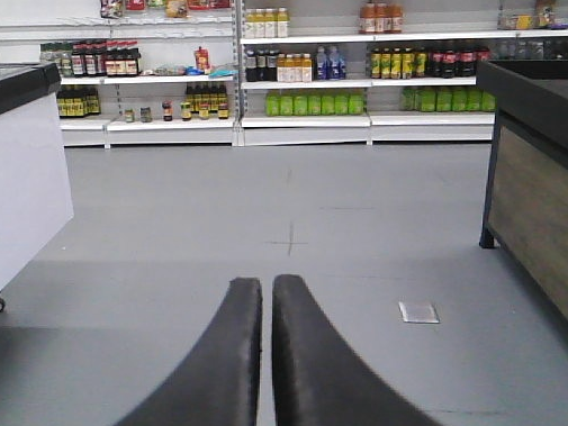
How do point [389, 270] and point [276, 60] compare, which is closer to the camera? Point [389, 270]
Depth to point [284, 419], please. Approx. 0.10 m
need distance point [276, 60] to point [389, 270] Approx. 2.09 m
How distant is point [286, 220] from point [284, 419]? Approx. 2.52 m
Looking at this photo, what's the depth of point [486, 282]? Approx. 2.07 m
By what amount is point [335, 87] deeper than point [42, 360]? Approx. 2.08 m
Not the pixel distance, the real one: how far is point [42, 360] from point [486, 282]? Approx. 1.51 m
